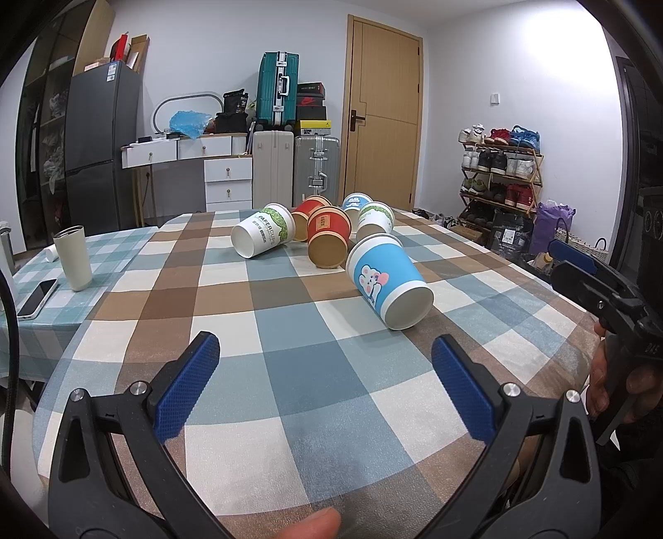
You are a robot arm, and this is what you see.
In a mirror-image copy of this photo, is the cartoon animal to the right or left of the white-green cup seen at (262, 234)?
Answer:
left
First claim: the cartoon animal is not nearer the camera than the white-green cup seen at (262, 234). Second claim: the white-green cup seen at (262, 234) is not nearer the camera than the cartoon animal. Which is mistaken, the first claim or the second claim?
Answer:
the first claim
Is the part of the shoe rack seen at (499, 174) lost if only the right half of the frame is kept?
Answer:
no
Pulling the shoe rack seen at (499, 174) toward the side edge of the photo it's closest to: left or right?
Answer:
right
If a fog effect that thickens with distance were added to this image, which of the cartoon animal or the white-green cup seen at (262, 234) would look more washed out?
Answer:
the white-green cup
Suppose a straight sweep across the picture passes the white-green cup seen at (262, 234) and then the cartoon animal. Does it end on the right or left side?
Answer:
right
